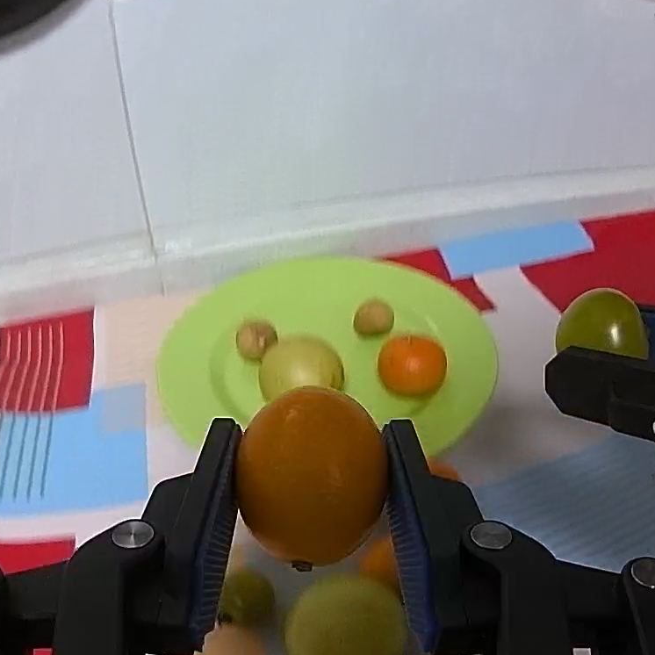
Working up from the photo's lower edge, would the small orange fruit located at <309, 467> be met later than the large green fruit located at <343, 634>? yes
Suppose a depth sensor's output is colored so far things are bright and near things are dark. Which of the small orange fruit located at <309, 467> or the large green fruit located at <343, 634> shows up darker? the small orange fruit
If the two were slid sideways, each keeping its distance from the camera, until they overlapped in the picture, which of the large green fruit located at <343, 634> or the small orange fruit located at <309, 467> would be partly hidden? the large green fruit
